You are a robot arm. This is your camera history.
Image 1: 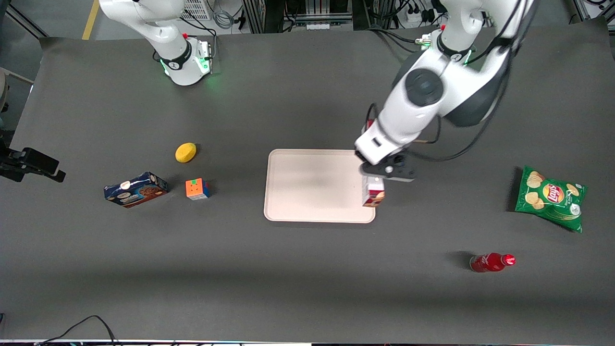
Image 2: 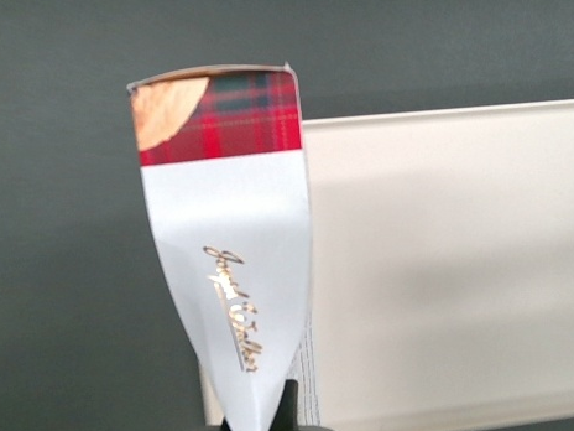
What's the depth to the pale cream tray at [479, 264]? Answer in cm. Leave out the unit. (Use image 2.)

39.0

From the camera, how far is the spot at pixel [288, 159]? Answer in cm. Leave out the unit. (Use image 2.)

11.2

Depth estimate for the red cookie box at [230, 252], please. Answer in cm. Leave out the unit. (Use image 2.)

11.0

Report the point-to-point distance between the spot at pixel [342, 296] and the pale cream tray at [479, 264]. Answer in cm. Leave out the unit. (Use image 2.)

11.7

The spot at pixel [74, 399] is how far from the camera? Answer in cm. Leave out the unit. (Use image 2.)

38.9

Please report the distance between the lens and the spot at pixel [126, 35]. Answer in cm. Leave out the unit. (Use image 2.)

36.5

